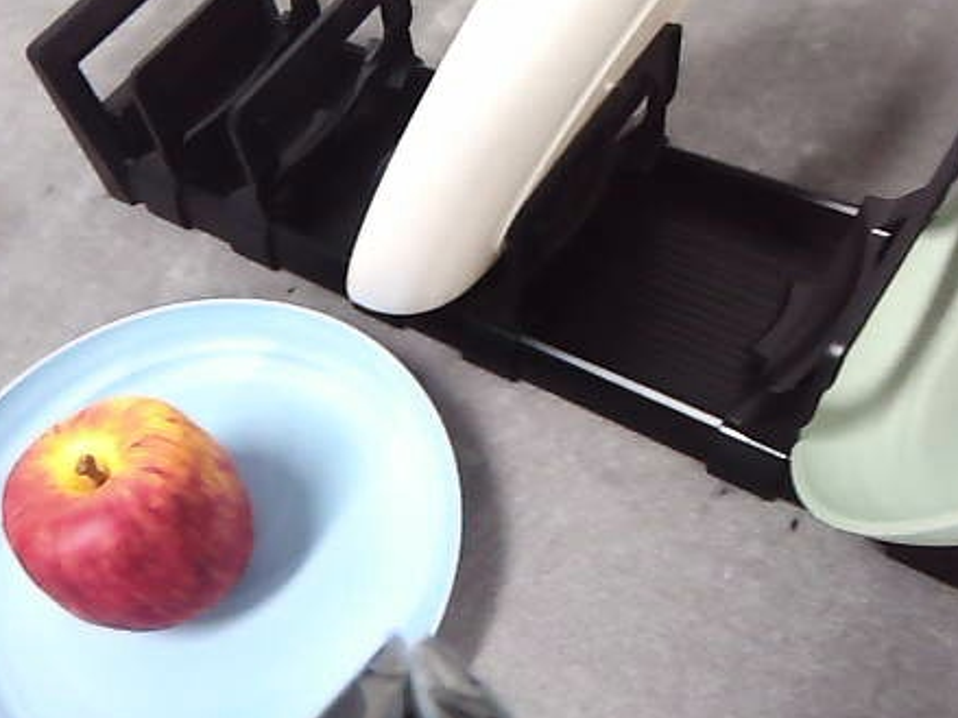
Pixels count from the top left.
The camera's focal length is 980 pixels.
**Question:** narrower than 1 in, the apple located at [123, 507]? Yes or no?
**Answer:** no

